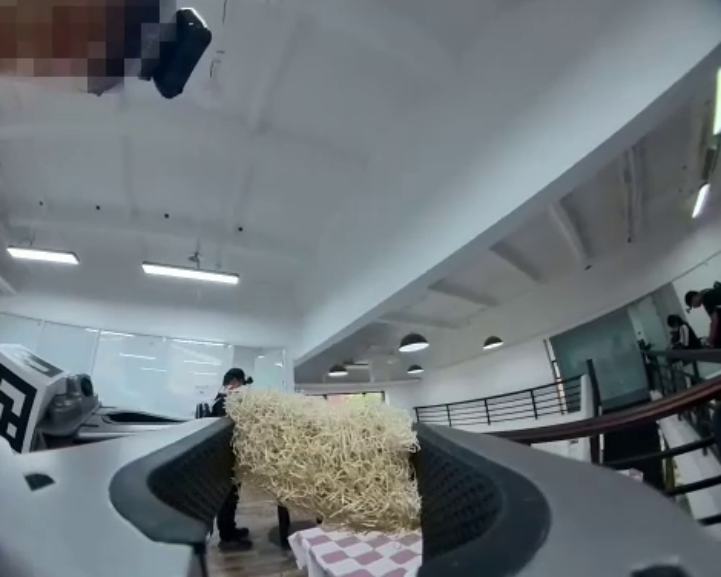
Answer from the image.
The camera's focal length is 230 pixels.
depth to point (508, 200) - 1.32 meters.
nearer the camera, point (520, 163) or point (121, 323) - Point (520, 163).
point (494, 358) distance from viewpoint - 6.49 meters.
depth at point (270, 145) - 2.30 meters.
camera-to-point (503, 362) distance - 6.25 meters.
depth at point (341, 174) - 2.78 meters.
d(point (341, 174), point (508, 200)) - 2.04 meters.
